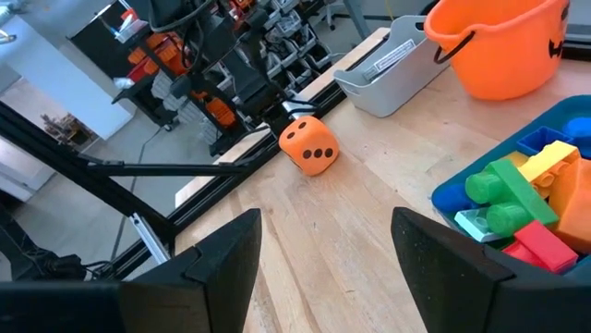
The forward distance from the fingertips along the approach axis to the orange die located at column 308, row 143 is 39.9 cm.
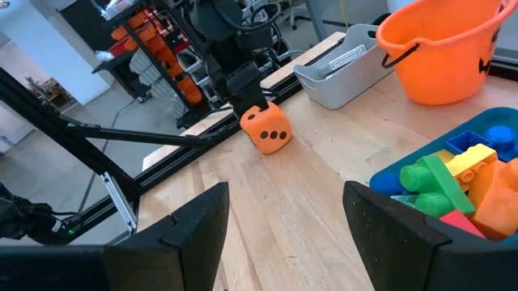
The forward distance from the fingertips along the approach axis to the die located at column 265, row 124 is 39.8 cm.
